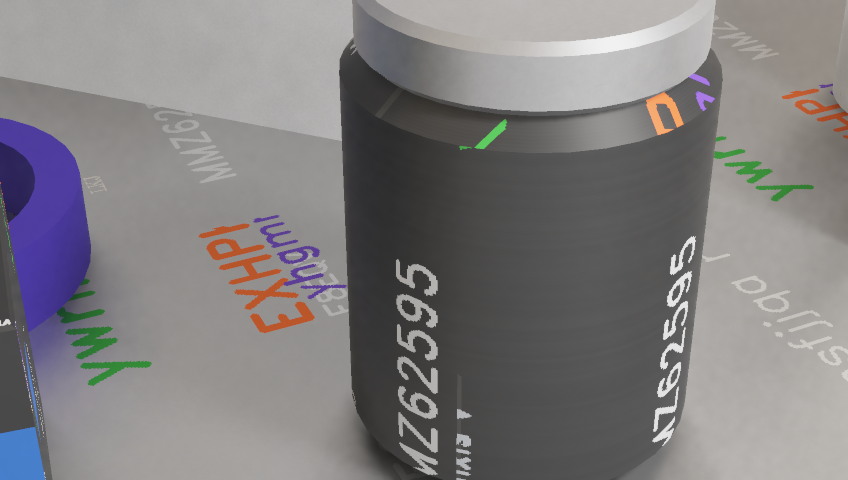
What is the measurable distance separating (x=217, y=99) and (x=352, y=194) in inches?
7.26

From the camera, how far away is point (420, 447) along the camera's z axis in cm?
30.8

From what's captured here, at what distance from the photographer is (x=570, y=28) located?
260 millimetres

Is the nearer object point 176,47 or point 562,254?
point 562,254

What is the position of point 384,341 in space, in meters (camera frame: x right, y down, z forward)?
(-0.008, 0.022, 0.302)

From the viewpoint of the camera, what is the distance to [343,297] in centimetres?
38.0

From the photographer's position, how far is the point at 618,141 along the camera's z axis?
0.865ft

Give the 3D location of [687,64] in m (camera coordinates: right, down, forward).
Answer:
(0.050, -0.034, 0.270)

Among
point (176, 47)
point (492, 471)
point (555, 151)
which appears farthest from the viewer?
point (176, 47)

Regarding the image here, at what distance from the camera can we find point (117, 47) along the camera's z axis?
47.3 cm

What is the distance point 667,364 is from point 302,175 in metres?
0.168

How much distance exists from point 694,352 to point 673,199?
0.295ft

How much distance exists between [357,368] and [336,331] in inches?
1.87

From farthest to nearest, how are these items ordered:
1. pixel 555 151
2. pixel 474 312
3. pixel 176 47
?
1. pixel 176 47
2. pixel 474 312
3. pixel 555 151

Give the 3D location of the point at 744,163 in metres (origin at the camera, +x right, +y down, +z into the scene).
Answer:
(0.101, -0.024, 0.443)

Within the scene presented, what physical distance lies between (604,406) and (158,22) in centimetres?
23.2

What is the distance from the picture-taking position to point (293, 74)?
45.1 centimetres

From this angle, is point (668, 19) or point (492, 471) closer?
point (668, 19)

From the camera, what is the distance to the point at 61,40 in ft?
1.577

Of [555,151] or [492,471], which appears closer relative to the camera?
[555,151]

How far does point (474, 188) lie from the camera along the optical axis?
0.267 m

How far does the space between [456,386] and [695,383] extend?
0.266 ft

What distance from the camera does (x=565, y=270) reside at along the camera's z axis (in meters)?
0.275
